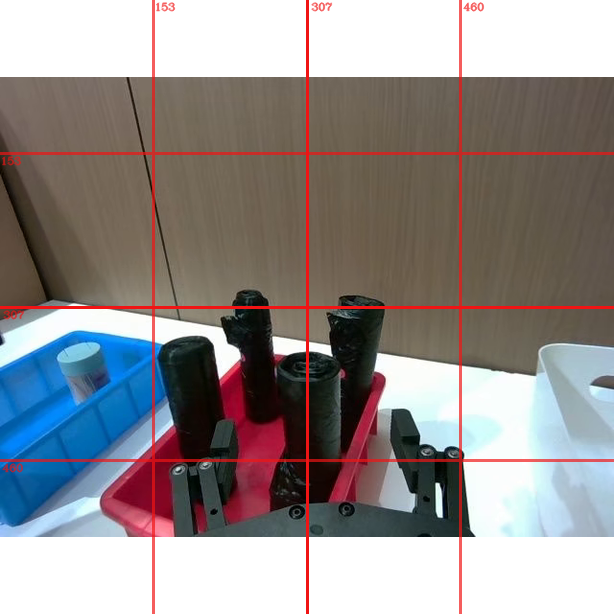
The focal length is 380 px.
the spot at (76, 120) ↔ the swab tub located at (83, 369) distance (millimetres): 472
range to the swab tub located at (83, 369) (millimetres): 466
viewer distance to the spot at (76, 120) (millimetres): 662
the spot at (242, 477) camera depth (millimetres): 389
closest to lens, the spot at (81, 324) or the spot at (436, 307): spot at (436, 307)
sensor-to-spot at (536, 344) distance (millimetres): 503
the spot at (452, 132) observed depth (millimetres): 444
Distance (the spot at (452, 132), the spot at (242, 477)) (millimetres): 456
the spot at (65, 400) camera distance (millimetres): 527
